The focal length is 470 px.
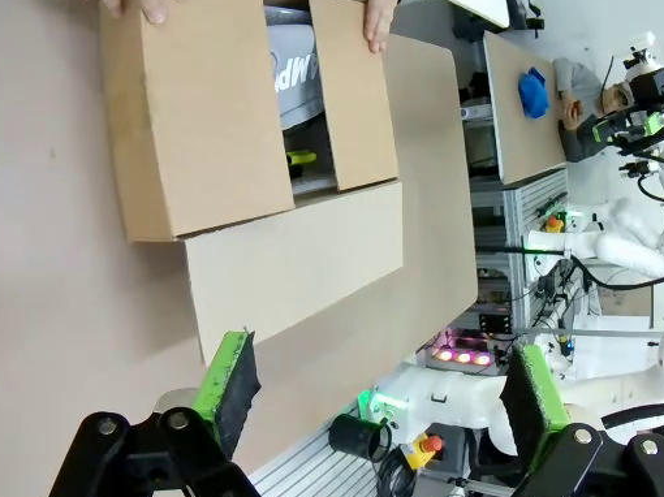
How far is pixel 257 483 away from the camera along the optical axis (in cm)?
76.3

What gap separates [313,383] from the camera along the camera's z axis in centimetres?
66.7

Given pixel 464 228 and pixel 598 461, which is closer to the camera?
pixel 598 461

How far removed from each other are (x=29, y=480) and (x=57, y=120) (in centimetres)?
34.9

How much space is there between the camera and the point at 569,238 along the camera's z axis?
67.37 inches

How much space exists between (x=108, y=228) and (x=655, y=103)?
727 millimetres

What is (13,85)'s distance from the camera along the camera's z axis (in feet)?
1.144

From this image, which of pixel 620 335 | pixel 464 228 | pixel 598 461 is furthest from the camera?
pixel 620 335

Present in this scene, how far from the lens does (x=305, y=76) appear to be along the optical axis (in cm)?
52.4

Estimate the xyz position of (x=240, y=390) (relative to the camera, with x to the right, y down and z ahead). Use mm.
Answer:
(-25, 39, 124)

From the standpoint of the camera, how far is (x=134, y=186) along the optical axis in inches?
16.00

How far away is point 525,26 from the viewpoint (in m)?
2.624

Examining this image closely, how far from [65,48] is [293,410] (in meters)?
0.531

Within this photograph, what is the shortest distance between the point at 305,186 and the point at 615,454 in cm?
55.1

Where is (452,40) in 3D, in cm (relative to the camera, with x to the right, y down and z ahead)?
(78.7, -137.4, 285.1)

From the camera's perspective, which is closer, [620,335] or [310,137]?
[310,137]

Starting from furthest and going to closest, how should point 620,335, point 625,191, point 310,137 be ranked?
point 625,191 > point 620,335 > point 310,137

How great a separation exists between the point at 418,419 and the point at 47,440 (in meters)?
0.764

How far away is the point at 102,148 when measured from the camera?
425 millimetres

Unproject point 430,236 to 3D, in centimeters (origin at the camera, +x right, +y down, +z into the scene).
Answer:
(19.1, -2.4, 90.8)

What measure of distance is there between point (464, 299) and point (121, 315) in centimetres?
77.2

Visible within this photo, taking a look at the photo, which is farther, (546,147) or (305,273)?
(546,147)

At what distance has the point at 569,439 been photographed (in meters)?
0.089
